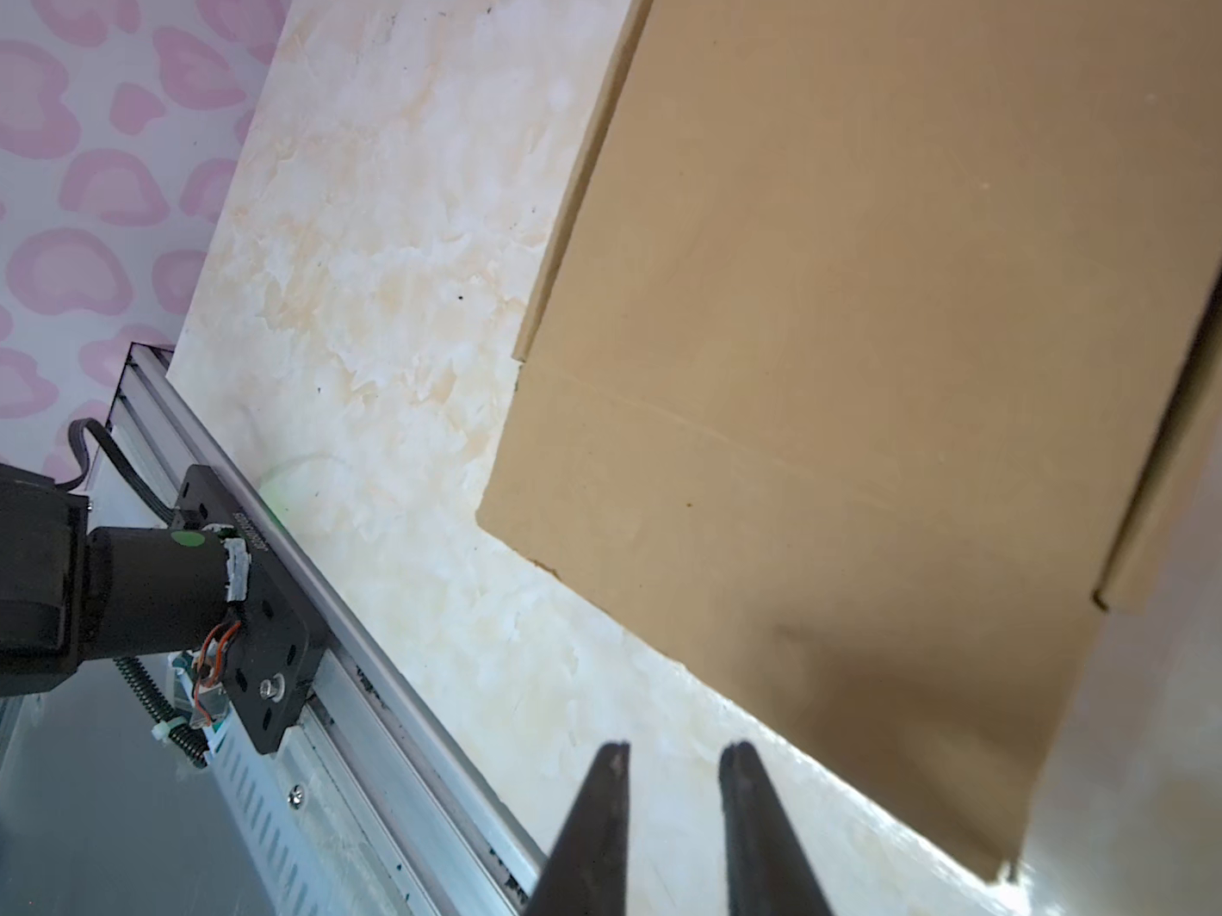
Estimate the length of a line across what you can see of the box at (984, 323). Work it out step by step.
Real span: about 15.4 cm
Edges: (575, 170), (1219, 411)
Span in pixels = sqrt((1219 - 575)^2 + (411 - 170)^2) = 688 px
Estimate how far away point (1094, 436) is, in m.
0.096
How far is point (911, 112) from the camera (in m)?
0.120
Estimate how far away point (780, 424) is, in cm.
12.6
